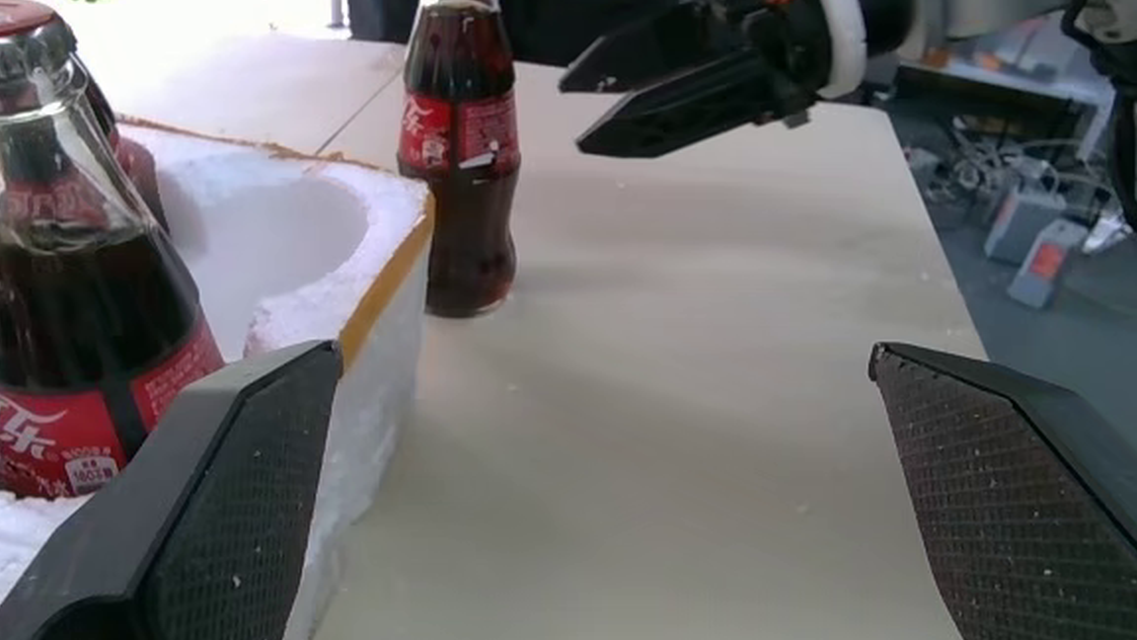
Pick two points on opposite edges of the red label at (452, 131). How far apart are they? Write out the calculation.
Real size ≈ 5.0 cm
Opposite edges: (401, 131), (516, 131)
Apparent size = 516 - 401 = 115 px
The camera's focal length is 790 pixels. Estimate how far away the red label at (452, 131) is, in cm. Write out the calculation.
Distance from the camera = focal length · real size / apparent size = 790 · 5.0 / 115 = 34.3 cm
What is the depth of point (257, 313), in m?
0.215
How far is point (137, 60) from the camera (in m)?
0.621
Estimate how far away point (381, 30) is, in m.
0.867
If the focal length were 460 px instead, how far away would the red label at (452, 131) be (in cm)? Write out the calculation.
Distance from the camera = focal length · real size / apparent size = 460 · 5.0 / 115 = 20.0 cm
